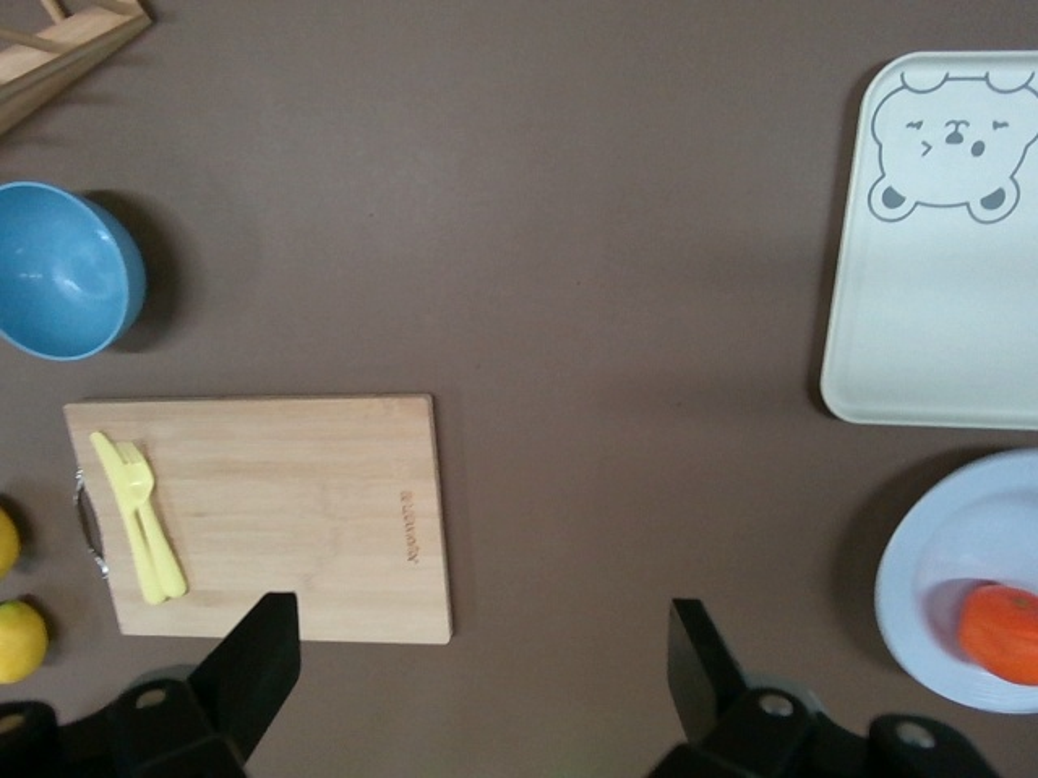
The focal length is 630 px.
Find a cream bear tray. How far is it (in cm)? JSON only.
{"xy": [931, 344], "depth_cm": 48.4}
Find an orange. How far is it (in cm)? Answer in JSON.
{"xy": [999, 615], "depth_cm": 49.3}
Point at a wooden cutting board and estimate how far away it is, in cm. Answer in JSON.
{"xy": [308, 498], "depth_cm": 55.6}
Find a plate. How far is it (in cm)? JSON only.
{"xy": [967, 535], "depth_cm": 51.7}
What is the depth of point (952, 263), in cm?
46.6
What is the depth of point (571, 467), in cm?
53.9
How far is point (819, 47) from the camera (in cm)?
43.8
